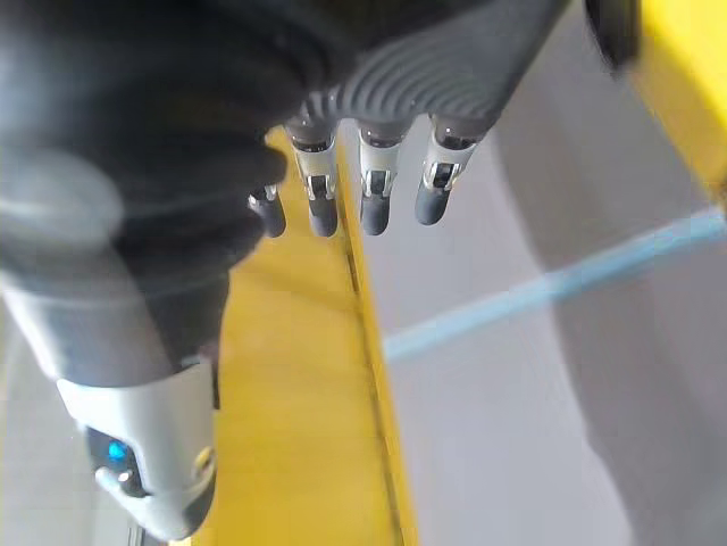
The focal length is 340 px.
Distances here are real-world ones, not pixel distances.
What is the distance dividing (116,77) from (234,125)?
0.015 m

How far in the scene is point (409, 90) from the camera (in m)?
0.066

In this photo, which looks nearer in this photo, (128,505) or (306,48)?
(306,48)

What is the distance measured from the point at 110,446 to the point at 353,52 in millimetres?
86

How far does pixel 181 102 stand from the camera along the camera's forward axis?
0.044m

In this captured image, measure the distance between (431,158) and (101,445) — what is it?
12.9 cm

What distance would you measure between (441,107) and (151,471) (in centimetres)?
9.5

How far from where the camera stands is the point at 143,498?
7.3 cm

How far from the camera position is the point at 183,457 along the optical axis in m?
0.072

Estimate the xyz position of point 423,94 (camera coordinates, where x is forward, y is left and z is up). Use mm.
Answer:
(68, -14, 38)

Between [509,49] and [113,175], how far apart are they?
6.6 centimetres

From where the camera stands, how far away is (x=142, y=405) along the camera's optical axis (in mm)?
62

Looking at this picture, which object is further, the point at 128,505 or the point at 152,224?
the point at 128,505

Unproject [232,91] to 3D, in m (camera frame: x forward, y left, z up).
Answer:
(0.048, 0.017, 0.027)

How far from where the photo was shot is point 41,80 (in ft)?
0.124

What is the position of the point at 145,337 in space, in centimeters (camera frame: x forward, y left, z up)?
(5.7, 3.4, -0.9)

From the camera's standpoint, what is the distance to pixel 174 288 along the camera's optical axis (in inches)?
2.18

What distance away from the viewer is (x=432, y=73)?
2.49 inches

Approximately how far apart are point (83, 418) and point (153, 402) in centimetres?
1.4

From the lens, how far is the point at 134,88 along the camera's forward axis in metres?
0.041
